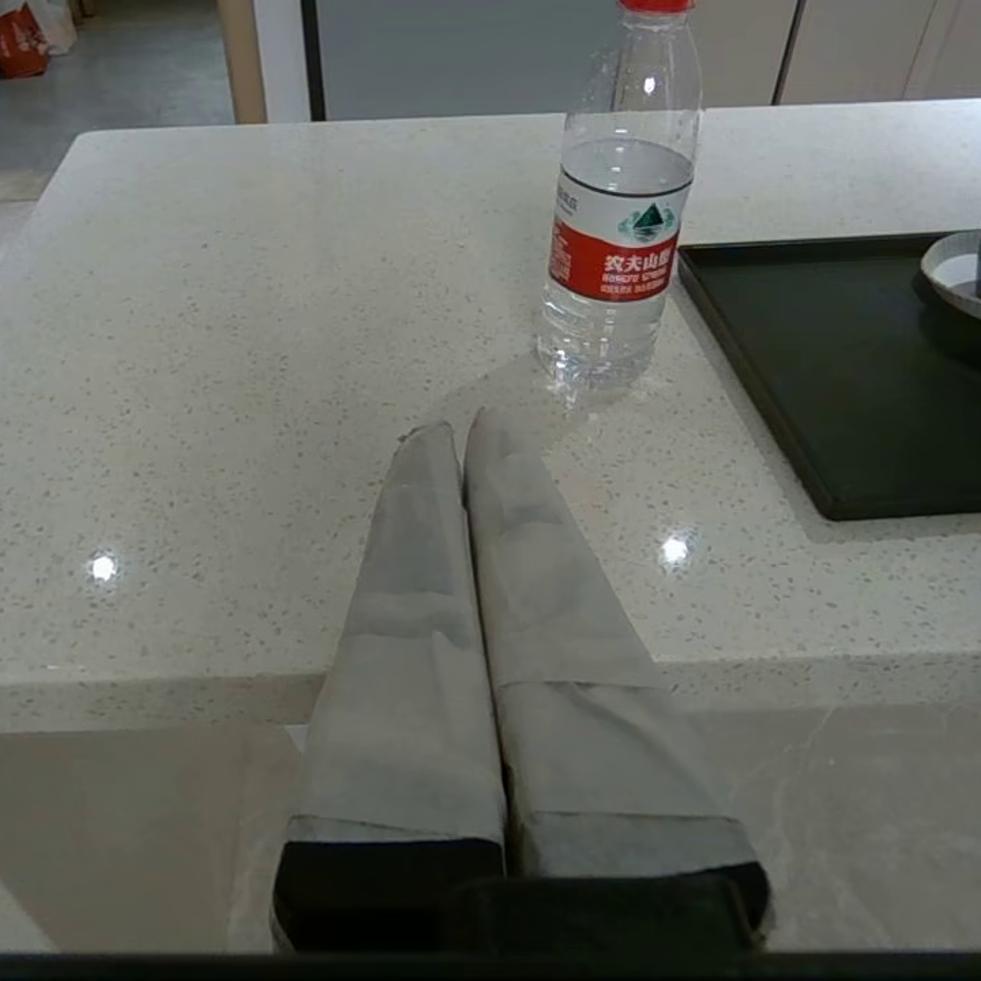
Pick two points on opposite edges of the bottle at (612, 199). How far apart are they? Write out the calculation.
Physical size: about 6.2 cm
Edges: (555, 191), (685, 211)
Apparent size = sqrt((685 - 555)^2 + (211 - 191)^2) = 132 px
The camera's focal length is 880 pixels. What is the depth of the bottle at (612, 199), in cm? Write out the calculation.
Depth = focal length * physical size / apparent size = 880 * 6.2 / 132 = 41.3 cm
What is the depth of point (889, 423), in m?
0.447
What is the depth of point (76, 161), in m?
0.755
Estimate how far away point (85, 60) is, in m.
4.203
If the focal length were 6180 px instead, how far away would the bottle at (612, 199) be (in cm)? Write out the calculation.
Depth = focal length * physical size / apparent size = 6180 * 6.2 / 132 = 290.3 cm
